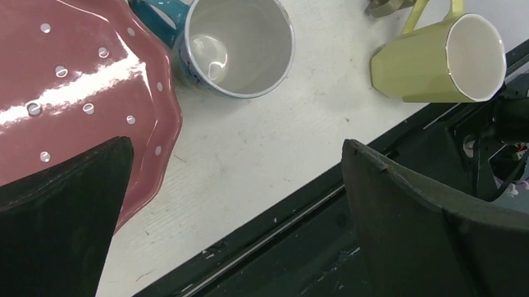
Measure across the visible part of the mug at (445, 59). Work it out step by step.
True span ≈ 10.0 cm
Endpoints: (413, 102), (479, 16)
Span in pixels = √((479 - 413)² + (102 - 16)²) = 108 px
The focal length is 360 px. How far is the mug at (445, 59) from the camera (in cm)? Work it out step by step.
Depth = focal length × true span / span in pixels = 360 × 10.0 / 108 = 33.3 cm
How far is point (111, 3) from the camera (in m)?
0.25
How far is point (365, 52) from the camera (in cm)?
42.0
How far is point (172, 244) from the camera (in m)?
0.32
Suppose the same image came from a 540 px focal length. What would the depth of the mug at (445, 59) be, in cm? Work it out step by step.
Depth = focal length × true span / span in pixels = 540 × 10.0 / 108 = 50.0 cm
